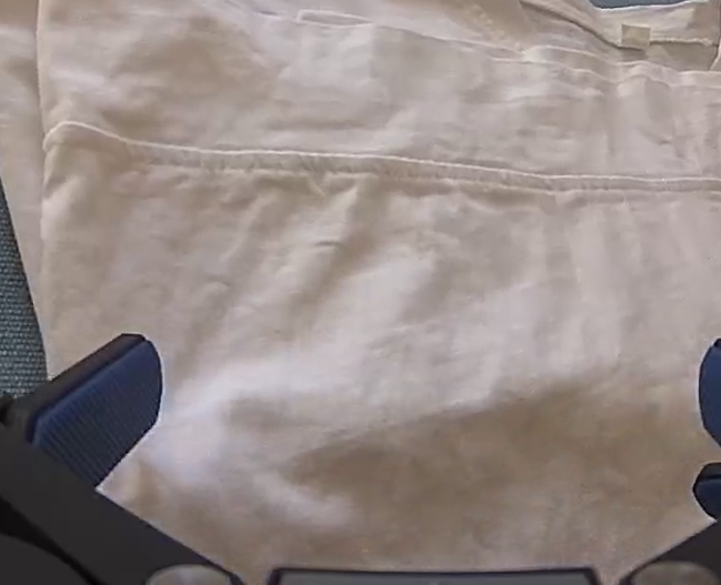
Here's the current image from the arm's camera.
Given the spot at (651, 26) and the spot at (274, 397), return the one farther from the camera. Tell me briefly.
That would be the spot at (651, 26).
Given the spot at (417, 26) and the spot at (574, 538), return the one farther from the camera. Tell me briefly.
That would be the spot at (417, 26).
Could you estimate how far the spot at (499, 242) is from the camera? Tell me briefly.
It's about 9.3 in away.
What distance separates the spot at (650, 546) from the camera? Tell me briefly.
I'd say 8.5 in.
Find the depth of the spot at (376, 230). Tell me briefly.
Somewhere near 8.5 in.
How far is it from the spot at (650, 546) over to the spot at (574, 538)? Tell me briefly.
Somewhere around 1.1 in.
